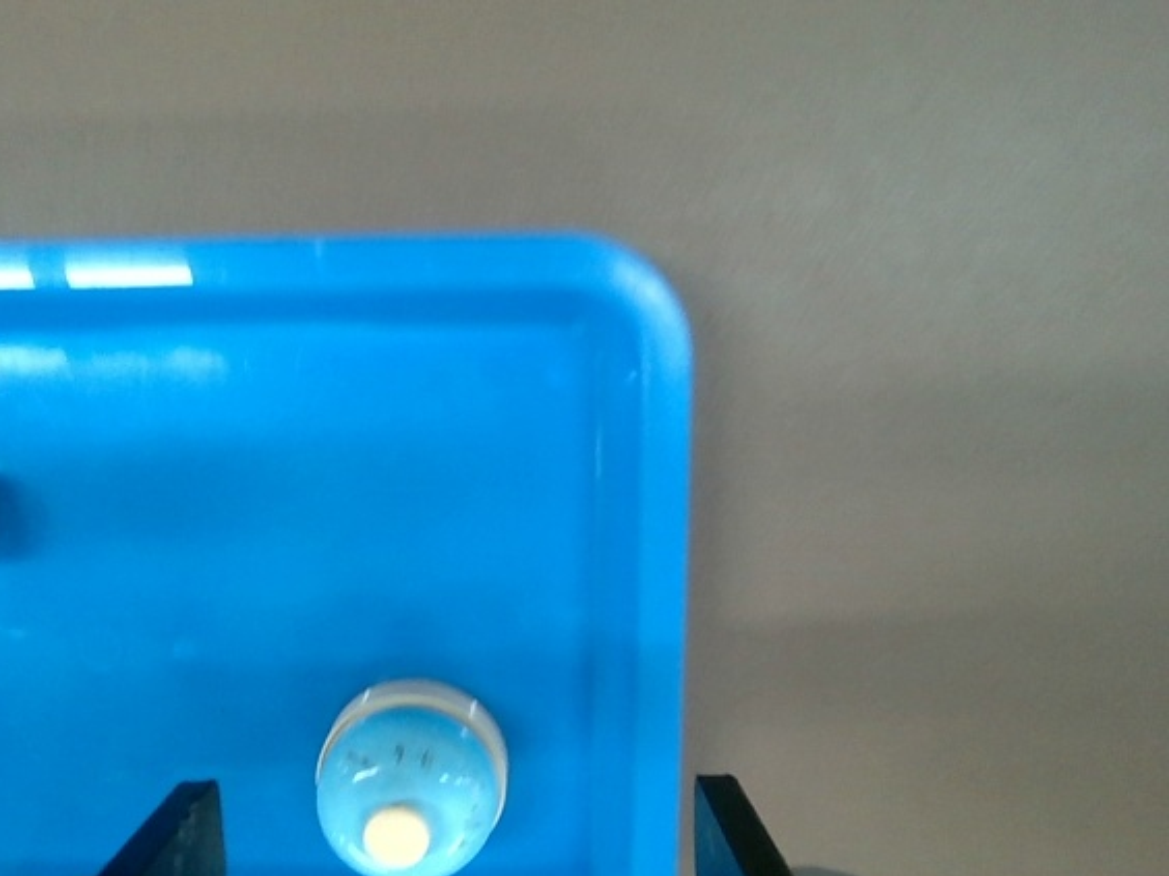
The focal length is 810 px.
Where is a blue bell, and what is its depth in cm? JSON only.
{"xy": [413, 783], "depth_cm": 24.4}
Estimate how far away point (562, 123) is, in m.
0.245
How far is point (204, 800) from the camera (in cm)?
14.1
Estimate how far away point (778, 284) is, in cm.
25.2
